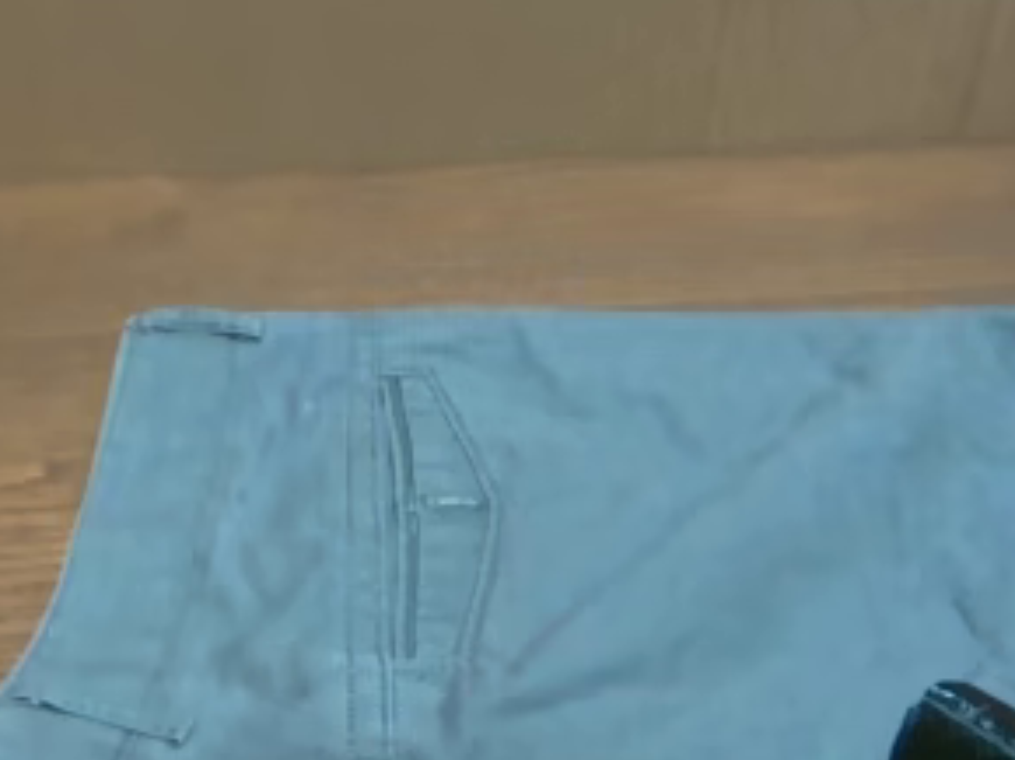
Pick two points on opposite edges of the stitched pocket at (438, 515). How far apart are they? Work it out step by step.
True span ≈ 3.2 cm
Opposite edges: (386, 517), (494, 513)
Span in the image = √((494 − 386)² + (517 − 513)²) = 108 px
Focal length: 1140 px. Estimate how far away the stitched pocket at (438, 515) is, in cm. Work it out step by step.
Distance = focal length × true span ÷ span in the image = 1140 × 3.2 ÷ 108 = 33.8 cm
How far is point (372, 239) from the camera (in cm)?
54.0
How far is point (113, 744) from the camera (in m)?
0.273
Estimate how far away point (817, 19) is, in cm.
58.5
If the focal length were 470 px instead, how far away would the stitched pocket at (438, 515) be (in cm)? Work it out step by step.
Distance = focal length × true span ÷ span in the image = 470 × 3.2 ÷ 108 = 13.9 cm
